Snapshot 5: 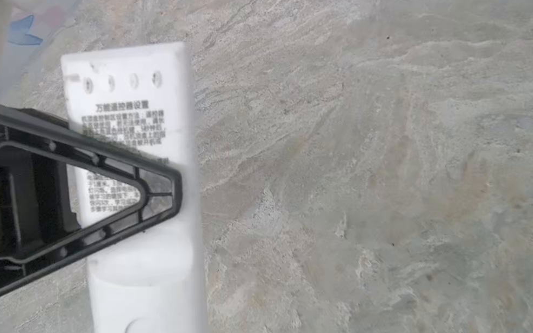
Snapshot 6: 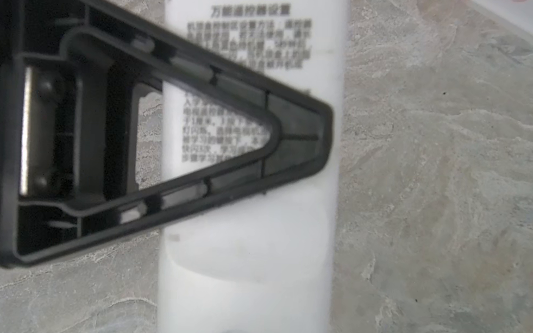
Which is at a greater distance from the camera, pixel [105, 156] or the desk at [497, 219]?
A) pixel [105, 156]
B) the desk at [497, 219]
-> B
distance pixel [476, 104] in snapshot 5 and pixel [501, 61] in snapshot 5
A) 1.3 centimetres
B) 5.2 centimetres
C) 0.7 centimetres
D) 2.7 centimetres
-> B
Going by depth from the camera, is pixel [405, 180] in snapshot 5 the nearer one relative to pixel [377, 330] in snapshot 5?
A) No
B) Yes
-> A
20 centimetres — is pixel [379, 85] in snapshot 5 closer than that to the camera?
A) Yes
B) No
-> B
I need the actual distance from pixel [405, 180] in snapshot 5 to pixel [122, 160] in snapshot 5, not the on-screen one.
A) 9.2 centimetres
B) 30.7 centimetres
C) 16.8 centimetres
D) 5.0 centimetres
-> B
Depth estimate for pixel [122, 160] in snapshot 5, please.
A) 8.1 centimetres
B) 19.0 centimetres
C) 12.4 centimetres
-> C
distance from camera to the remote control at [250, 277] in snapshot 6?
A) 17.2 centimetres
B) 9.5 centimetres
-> B
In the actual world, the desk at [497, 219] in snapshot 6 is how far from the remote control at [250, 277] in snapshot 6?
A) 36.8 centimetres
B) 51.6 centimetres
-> A
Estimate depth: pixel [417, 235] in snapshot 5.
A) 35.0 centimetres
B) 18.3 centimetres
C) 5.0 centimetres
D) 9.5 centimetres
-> A
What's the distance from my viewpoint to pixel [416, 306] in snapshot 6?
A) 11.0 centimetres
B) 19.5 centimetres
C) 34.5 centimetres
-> C
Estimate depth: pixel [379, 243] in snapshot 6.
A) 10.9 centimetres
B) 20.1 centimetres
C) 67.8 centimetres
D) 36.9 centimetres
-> D
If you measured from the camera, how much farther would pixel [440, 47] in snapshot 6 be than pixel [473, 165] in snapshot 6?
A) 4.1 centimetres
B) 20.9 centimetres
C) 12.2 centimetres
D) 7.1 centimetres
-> D
